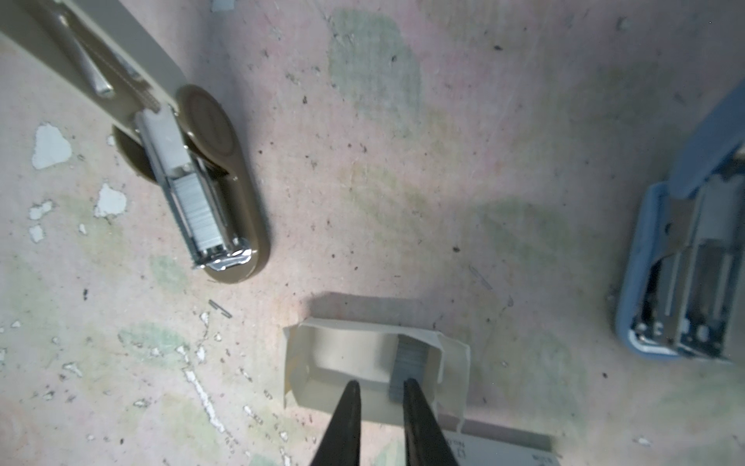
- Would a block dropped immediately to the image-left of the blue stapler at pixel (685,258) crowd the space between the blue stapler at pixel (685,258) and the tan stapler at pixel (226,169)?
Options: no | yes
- yes
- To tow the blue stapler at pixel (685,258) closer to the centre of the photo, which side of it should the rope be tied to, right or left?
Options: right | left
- left
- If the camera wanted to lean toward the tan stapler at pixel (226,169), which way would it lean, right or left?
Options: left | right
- left
